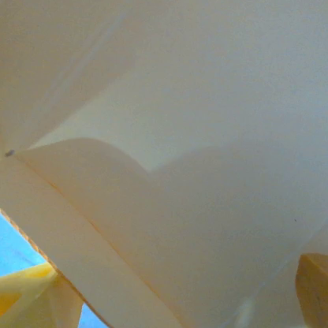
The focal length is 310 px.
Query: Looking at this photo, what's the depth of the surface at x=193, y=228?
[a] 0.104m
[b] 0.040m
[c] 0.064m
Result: a
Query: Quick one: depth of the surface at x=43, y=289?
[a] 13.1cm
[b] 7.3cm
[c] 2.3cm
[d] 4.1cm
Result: b
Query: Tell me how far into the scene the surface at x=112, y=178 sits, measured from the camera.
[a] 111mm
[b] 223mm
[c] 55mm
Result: a
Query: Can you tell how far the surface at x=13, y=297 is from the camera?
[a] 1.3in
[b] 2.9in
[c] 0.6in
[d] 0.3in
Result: b
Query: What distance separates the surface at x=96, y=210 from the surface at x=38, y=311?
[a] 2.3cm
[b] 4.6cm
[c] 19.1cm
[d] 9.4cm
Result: b
